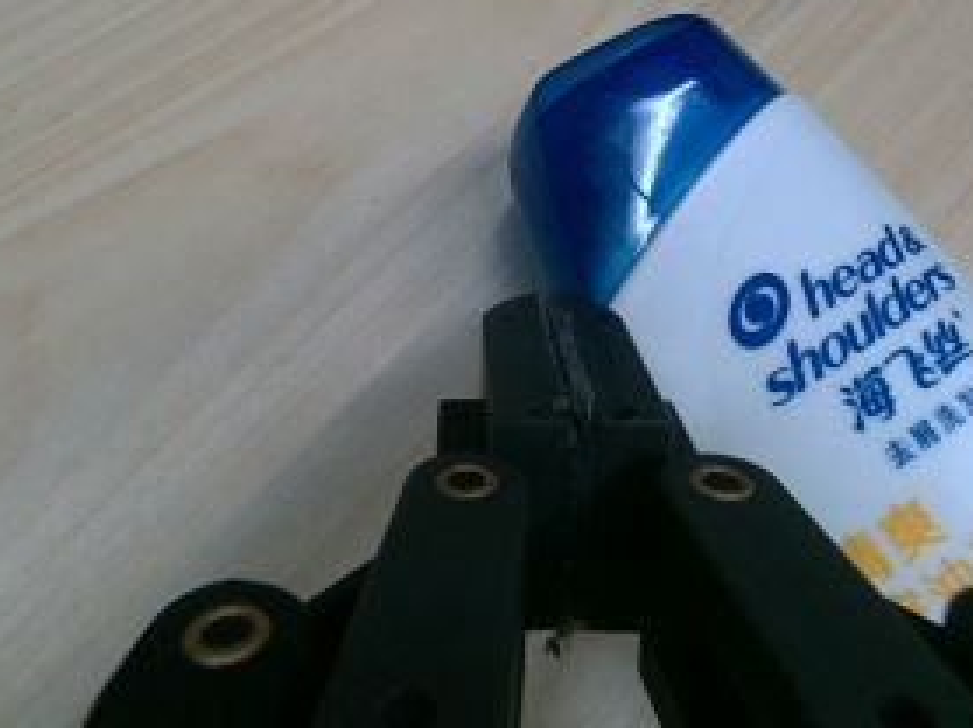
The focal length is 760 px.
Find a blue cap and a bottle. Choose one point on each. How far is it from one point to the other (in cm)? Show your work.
Blue cap: at (635, 110), depth: about 10.0 cm
Bottle: at (841, 369), depth: about 10.8 cm
Offset in the image plane: about 4.7 cm
Depth offset = 10.8 - 10.0 = 0.8 cm
Total distance = sqrt(offset in the image plane^2 + depth offset^2) = sqrt(4.7^2 + 0.8^2) = 4.8 cm
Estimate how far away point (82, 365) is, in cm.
11.7
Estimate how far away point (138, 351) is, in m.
0.119
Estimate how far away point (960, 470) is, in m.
0.102
